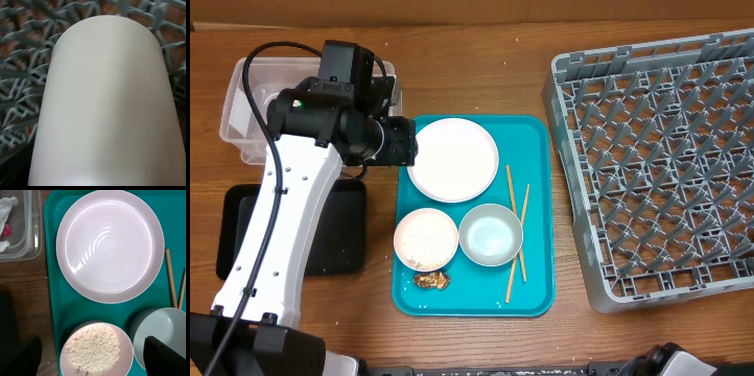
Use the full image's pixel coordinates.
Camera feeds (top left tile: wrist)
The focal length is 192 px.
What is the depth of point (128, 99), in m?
0.072
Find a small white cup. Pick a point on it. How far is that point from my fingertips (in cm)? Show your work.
Where the fingertips would meet: pixel (107, 150), depth: about 9.5 cm
Small white cup: pixel (109, 92), depth: about 7.3 cm
Ahead = object depth - fingertip depth = 7.3 - 9.5 = -2.2 cm
Right of the fingertips: about 0.1 cm
Down from the fingertips: about -3.0 cm
Distance = sqrt(ahead^2 + right^2 + down^2) = sqrt((-2.2)^2 + 0.1^2 + (-3.0)^2) = 3.7 cm
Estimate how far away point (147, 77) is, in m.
0.082
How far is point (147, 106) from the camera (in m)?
0.074
